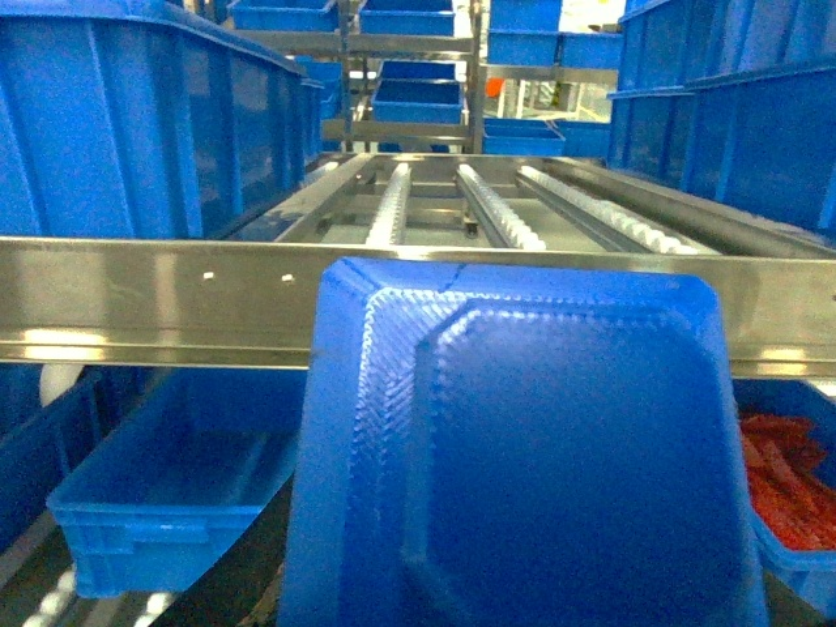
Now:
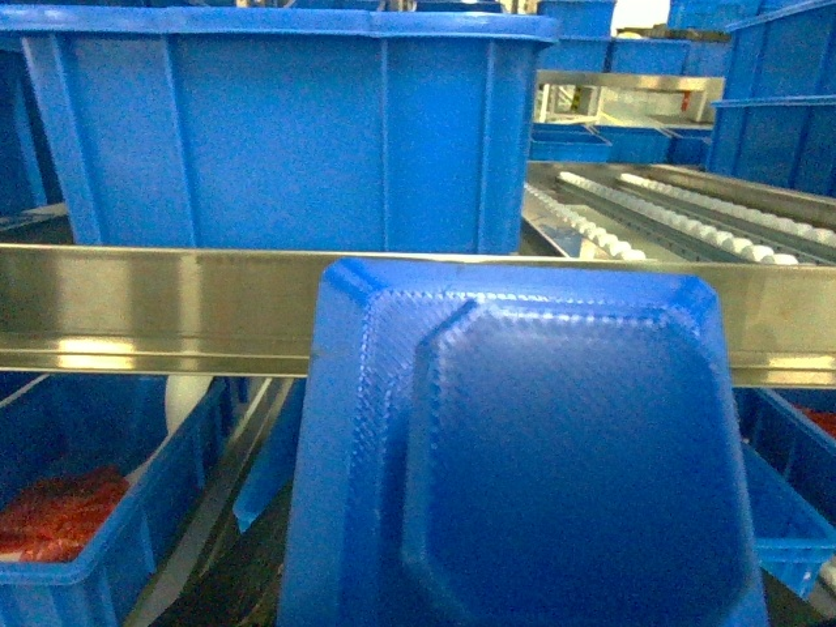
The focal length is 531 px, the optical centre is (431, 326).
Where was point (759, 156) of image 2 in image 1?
[641, 147]
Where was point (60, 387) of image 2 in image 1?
out of view
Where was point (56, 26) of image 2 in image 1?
out of view
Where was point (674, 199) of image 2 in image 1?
[550, 192]
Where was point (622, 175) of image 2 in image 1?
[522, 168]
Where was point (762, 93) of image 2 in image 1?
[642, 84]
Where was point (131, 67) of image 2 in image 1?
out of view
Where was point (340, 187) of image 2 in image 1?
out of view
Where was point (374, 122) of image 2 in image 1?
out of view
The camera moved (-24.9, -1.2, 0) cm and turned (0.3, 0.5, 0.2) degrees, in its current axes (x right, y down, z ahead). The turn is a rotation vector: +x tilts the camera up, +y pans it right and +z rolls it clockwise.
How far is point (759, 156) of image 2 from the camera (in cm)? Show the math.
Same point in image 1: (641, 147)
Lens distortion: small
Corrected for the turn = (641, 147) rotated by (-0.3, -0.5, -0.2) degrees = (635, 150)
Shift in x = 635 - 759 = -124 px
Pixels from centre = 635 - 431 = 204 px
Depth = (focal length × move right - pixels from centre × move ahead) / shift = (531 × (-24.9) - 204 × 0) / (-124) = (-13221.9 - 0) / (-124) = -13221.9 / (-124) = 106.6 cm
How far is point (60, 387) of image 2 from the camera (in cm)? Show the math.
Same point in image 1: out of view, so can't triangulate
Estimated depth ≈ 97.9 cm
